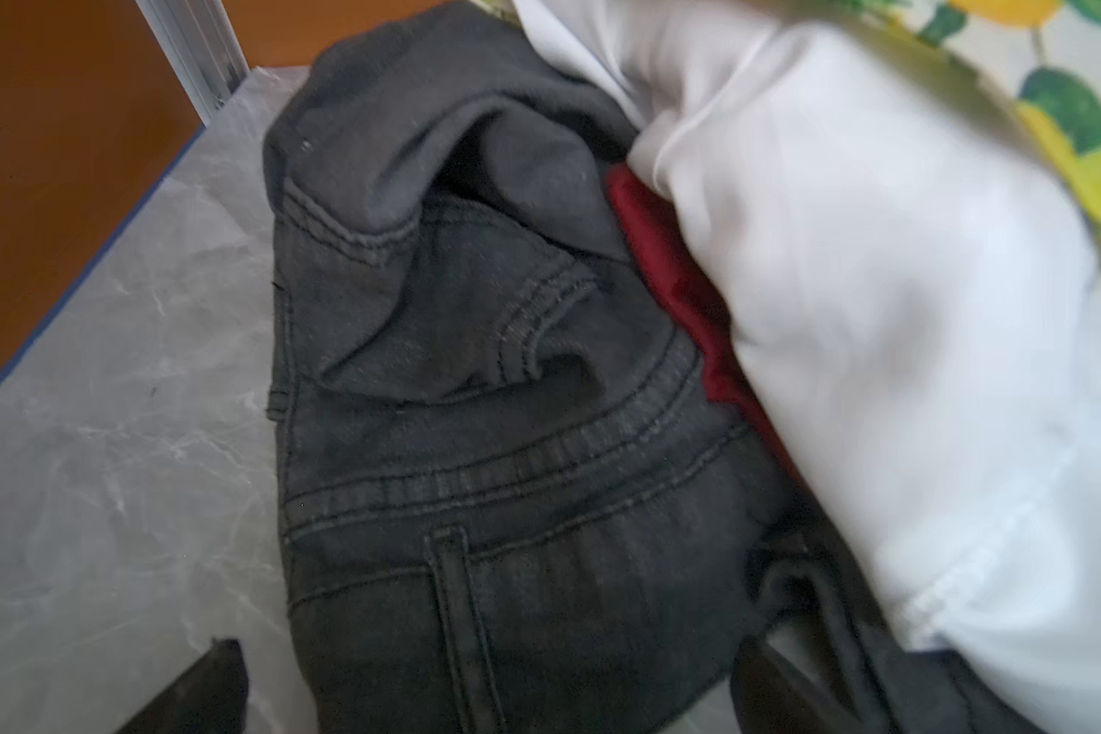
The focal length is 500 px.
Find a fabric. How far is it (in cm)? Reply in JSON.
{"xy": [679, 284], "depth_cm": 12.7}
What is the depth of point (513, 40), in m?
0.13
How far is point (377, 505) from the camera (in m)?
0.14
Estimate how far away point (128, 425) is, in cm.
19.6
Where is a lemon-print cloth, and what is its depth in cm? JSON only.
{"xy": [1065, 12], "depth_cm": 8.3}
